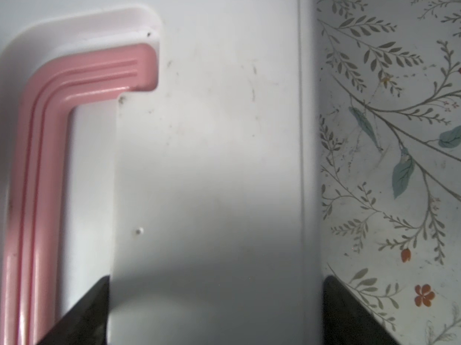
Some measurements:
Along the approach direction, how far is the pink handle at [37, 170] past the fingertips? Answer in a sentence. The gripper's remaining advance to be level with the pink handle at [37, 170] is 2.1 cm.
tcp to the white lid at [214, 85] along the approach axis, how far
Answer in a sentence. The along-axis distance from the fingertips to the white lid at [214, 85] works out to 2.2 cm.
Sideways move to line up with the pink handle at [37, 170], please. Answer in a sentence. Measured left/right from the fingertips, the pink handle at [37, 170] sits 6.8 cm to the left.
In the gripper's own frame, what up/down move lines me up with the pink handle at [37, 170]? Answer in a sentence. The TCP, moving up or down in the gripper's frame to center on the pink handle at [37, 170], needs to go 3.8 cm up.
